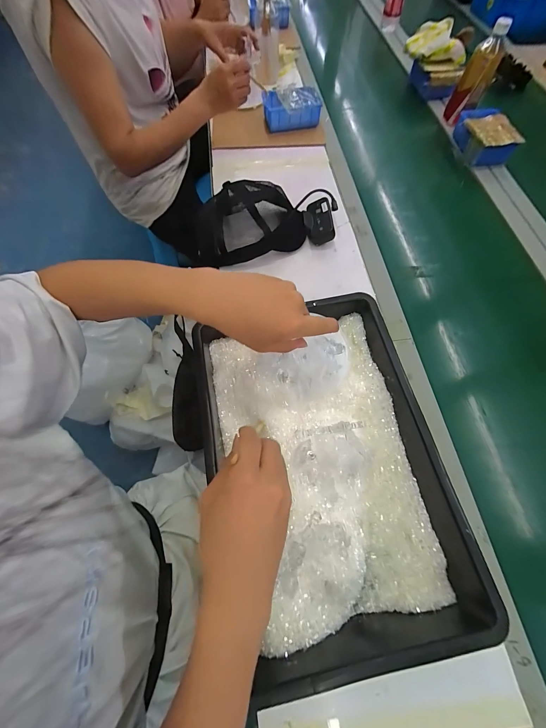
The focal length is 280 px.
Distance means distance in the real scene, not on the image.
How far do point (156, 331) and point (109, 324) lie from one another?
317 mm

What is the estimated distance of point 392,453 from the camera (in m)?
0.38

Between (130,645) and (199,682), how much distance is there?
89 mm

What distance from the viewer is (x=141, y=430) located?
0.91 meters

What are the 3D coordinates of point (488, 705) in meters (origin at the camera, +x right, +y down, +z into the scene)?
(0.242, 0.384, 0.315)

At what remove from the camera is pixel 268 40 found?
2.613 ft

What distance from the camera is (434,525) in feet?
1.14

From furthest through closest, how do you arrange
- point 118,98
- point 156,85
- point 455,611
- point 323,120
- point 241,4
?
point 241,4, point 323,120, point 156,85, point 118,98, point 455,611

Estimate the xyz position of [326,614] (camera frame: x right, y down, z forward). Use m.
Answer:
(0.060, 0.281, 0.315)

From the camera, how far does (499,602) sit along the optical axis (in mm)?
278

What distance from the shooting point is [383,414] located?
1.284 feet

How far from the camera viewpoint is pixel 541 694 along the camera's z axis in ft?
1.02

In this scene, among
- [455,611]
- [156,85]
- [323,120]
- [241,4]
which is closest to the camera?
[455,611]

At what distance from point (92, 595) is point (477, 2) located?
1.92m

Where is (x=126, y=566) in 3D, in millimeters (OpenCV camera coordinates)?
(-149, 205, 286)

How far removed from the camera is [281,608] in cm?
30.7

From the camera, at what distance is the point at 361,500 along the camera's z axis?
0.37 metres

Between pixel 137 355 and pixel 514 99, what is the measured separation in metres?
1.44

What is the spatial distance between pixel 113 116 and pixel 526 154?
1372 mm

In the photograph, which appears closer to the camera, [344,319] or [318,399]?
[318,399]

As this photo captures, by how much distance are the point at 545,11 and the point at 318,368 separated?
152.8cm

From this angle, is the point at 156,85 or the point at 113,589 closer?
the point at 113,589

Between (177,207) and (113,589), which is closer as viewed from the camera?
(113,589)
